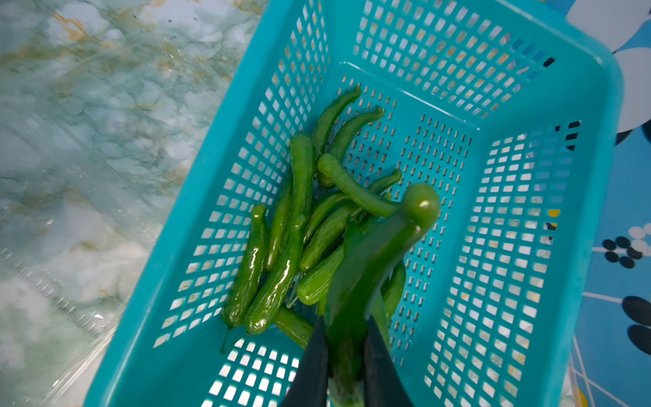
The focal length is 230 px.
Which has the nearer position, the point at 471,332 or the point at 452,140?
the point at 471,332

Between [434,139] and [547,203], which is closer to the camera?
[547,203]

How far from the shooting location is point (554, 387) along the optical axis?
14.5 cm

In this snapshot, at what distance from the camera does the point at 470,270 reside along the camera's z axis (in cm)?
23.3

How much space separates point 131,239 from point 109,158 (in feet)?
0.243

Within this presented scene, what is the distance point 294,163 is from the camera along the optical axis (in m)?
0.197

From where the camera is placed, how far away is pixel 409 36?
211mm

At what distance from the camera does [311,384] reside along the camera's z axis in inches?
2.38

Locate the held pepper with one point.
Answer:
(383, 243)

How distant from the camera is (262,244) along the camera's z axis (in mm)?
187

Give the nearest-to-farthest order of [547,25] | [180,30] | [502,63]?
[547,25], [502,63], [180,30]

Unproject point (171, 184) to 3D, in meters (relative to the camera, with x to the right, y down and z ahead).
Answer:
(-0.158, -0.014, 0.218)

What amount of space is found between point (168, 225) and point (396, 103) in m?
0.241

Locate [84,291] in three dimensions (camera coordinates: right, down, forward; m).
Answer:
(-0.222, 0.076, 0.200)

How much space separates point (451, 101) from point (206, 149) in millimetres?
253

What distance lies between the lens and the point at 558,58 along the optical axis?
0.186m

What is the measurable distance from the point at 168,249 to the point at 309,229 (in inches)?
3.95

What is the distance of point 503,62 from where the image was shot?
0.674ft
